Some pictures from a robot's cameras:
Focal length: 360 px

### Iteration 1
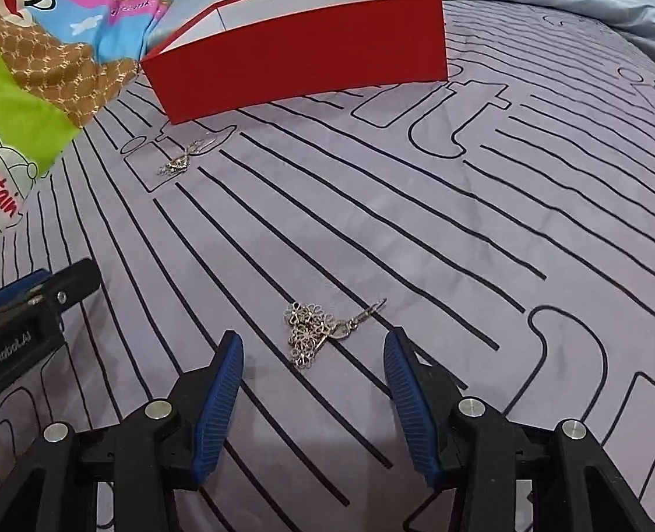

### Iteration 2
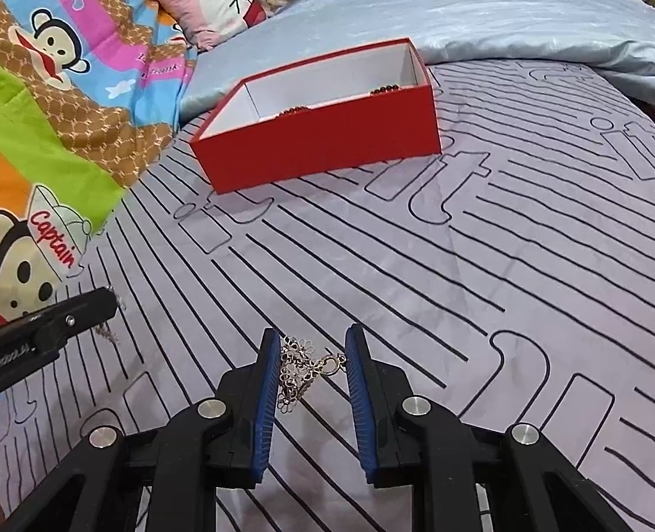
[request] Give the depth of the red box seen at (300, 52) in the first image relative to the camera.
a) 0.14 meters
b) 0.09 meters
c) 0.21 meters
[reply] c) 0.21 meters
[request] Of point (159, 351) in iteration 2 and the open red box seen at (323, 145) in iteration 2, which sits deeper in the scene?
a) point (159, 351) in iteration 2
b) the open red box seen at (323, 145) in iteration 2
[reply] b) the open red box seen at (323, 145) in iteration 2
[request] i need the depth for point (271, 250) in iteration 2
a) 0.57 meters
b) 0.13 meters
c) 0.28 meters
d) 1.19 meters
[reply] c) 0.28 meters
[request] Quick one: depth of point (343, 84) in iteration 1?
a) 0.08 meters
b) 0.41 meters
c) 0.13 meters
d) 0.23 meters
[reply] d) 0.23 meters
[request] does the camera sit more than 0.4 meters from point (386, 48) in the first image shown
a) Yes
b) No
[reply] b) No
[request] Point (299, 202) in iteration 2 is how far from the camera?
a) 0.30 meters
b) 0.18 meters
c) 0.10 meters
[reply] a) 0.30 meters
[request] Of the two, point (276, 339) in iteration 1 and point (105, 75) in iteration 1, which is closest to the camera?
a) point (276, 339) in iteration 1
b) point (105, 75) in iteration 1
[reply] a) point (276, 339) in iteration 1
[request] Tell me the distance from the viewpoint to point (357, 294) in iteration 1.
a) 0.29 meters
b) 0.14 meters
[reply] b) 0.14 meters
